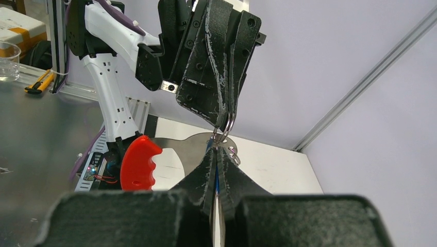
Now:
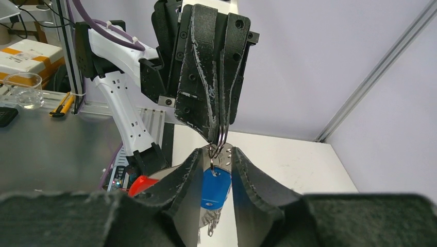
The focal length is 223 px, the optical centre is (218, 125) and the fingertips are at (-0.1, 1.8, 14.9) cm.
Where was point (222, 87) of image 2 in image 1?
[231, 78]
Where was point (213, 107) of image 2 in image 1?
[223, 95]
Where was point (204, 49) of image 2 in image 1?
[217, 40]
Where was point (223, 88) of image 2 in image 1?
[233, 79]
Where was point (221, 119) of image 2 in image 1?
[230, 107]
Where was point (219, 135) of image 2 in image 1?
[228, 121]
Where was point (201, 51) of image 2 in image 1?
[214, 42]
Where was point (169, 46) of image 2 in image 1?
[175, 34]
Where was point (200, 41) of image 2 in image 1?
[213, 32]
